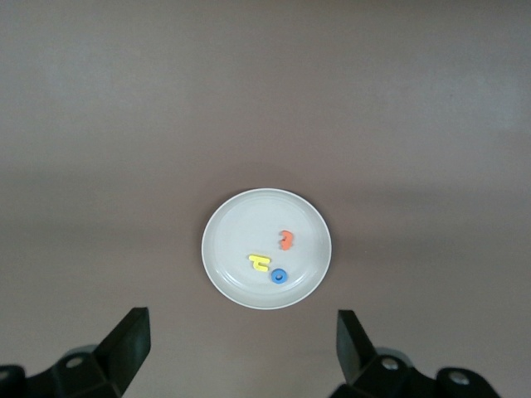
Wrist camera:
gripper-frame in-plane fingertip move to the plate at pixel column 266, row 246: right 1cm, down 5cm
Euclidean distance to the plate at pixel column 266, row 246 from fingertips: 35cm
